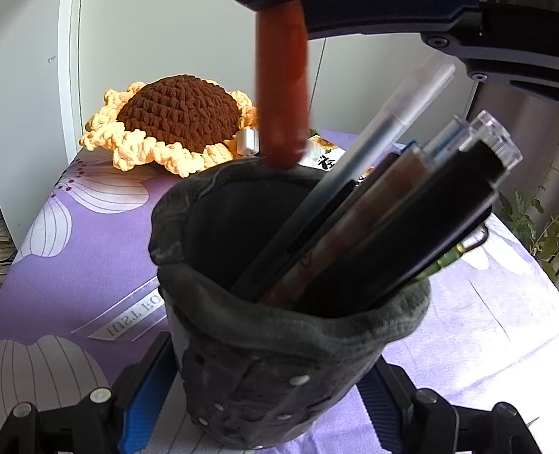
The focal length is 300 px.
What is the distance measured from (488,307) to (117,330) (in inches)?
11.26

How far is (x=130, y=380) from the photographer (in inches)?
2.90

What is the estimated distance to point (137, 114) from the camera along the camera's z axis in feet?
0.788

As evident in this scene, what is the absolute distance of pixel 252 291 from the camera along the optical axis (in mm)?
79

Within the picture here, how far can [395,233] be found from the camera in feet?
0.169

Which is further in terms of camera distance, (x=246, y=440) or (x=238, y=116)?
(x=238, y=116)

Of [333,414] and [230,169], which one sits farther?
[333,414]

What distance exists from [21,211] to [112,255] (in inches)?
23.66

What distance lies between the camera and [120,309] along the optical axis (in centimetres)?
14.6

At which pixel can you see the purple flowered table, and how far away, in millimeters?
(73, 254), 170 millimeters

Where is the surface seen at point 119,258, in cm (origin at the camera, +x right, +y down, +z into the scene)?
(-10.7, 1.9, 17.8)

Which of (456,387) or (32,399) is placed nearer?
(32,399)

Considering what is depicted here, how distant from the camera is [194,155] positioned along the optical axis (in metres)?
0.237

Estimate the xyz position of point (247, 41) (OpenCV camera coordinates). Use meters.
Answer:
(-0.061, -0.388, 0.525)

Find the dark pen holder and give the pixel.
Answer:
(286,312)

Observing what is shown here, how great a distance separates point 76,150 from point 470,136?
2.312 ft

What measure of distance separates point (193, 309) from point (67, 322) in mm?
136

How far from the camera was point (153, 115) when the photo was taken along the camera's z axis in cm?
23.9

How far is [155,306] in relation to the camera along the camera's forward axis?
0.155 m
